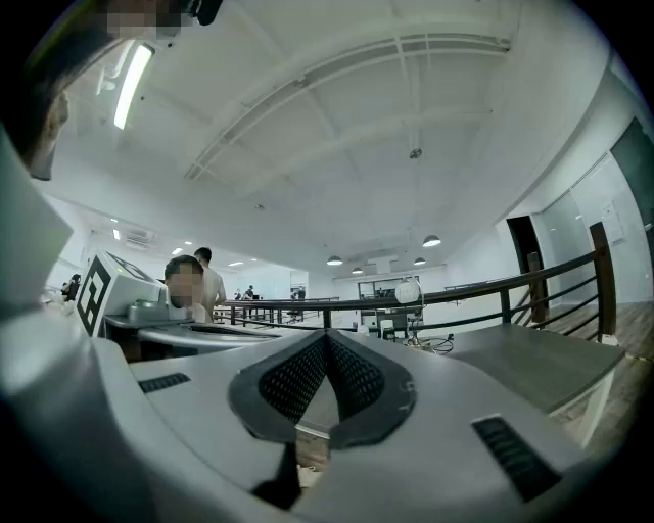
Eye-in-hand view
Operator: Compute the depth of the point at (404, 194) in camera coordinates.
Robot: 3.40m
Operator: Where along the depth axis is the point at (387, 141), counting from the camera?
Robot: 2.16m
Operator: The point at (371, 316) and the point at (375, 169): which one is nearer to the camera?
Robot: the point at (375, 169)
Operator: Given the point at (419, 144) and the point at (317, 211), return the one farther from the camera.
Robot: the point at (317, 211)
Operator: Could you estimate how far the point at (204, 142) is from the camera?
Robot: 1.67m
Operator: Tell me the distance between the point at (371, 316) and the point at (387, 141).
Robot: 7.06m
